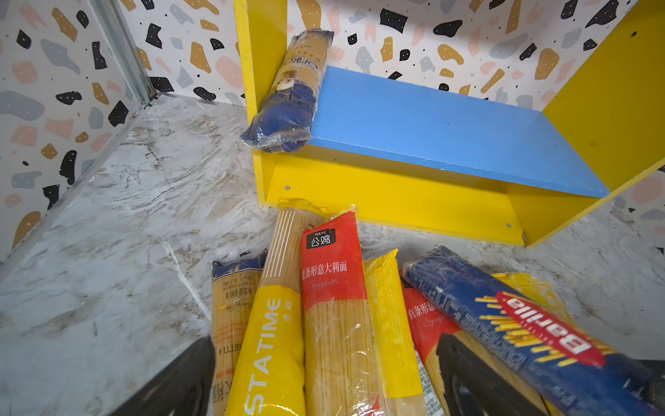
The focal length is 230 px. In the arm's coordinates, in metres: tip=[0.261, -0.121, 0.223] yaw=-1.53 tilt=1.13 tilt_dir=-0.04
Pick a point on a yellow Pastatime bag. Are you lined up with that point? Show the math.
Yellow Pastatime bag: pixel (268, 380)
Where the gripper would land if lowered vertically: (296, 388)
Gap right in the picture ≈ -0.027 m
Gap up in the picture ≈ 0.005 m
Picture right, in the arm's axes = (cos(yaw), sin(yaw)) = (cos(-1.53), sin(-1.53)) = (0.041, -0.999)
Picture up, in the arm's axes = (-sin(yaw), cos(yaw)) = (0.999, 0.041)
Move = gap right * picture right + gap up * picture up = -0.027 * (0.041, -0.999) + 0.005 * (0.999, 0.041) = (0.004, 0.027) m
New position = tip + move = (0.261, -0.121) + (0.004, 0.027) = (0.265, -0.094) m
Length of the move = sqrt(0.004^2 + 0.027^2) = 0.027 m
Lined up (within 0.02 m)? 0.027 >= 0.02, so no
